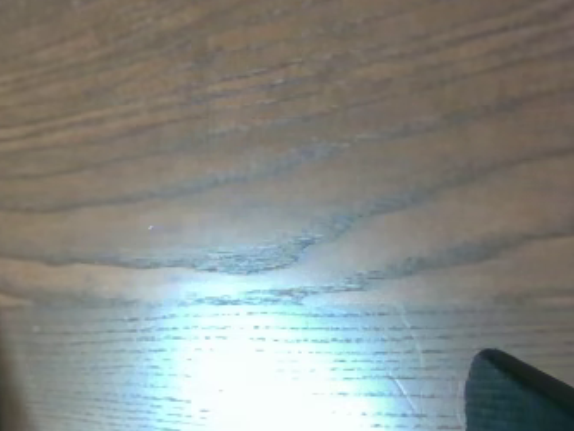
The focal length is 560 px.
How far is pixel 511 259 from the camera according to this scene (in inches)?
7.82

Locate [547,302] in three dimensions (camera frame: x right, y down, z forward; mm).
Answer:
(82, 28, 199)

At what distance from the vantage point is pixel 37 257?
25.5cm

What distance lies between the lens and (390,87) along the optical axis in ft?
0.64

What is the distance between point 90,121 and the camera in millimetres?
229

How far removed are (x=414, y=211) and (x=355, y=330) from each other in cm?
5.1

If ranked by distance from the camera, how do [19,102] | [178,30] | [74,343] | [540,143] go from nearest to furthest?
[540,143] → [178,30] → [19,102] → [74,343]

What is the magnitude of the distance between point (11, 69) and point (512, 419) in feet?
0.77

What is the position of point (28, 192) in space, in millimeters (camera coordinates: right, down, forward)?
(-122, -11, 248)

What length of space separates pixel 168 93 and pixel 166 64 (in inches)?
0.45

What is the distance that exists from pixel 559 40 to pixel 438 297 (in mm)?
90

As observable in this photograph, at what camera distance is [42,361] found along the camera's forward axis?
0.27 meters

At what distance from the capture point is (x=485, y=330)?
0.21m

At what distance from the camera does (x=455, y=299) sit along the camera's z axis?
206 mm

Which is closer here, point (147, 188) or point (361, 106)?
point (361, 106)

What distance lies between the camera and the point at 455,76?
0.622ft

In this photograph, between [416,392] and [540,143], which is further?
[416,392]

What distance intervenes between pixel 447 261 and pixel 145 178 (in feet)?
0.39

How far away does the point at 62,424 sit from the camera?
0.28 metres

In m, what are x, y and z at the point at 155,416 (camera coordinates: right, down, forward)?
(-0.061, 0.093, 0.256)

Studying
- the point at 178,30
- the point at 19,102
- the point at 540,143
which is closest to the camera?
the point at 540,143
